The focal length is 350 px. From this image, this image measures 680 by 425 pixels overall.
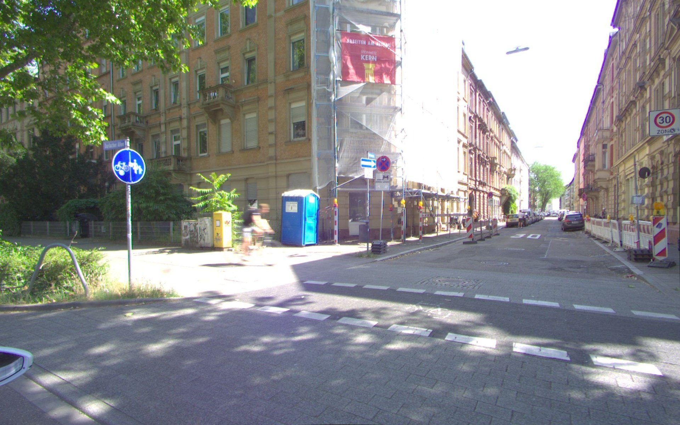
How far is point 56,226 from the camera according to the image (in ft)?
82.9

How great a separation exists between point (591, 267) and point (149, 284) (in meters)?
11.7

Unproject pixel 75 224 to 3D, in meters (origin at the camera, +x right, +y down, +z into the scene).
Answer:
(-16.00, 0.32, 20.99)

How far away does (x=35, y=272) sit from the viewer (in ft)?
22.1

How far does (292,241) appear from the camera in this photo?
46.9 ft

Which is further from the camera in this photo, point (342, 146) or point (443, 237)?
point (443, 237)

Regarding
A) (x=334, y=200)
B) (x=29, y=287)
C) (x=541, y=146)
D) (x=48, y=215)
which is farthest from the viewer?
(x=541, y=146)

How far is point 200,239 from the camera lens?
1274 centimetres

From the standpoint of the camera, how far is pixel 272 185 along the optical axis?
19.3 metres

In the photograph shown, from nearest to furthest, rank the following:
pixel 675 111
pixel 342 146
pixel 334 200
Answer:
pixel 675 111, pixel 342 146, pixel 334 200

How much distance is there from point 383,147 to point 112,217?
14267mm

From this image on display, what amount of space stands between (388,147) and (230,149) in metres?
10.1

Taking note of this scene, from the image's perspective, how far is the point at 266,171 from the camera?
65.3ft

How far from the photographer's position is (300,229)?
14110mm

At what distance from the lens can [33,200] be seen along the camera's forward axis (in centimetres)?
2183

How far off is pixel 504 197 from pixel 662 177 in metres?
39.3

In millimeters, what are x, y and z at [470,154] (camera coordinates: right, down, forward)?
(13332, -6416, 35750)

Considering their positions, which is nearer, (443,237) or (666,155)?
(666,155)

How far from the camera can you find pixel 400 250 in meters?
13.8

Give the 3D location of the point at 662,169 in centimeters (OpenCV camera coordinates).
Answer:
(1570, -230, 1694)

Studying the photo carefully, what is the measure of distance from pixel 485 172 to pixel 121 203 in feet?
126

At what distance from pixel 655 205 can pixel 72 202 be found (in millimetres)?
32825

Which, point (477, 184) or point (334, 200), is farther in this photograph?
point (477, 184)
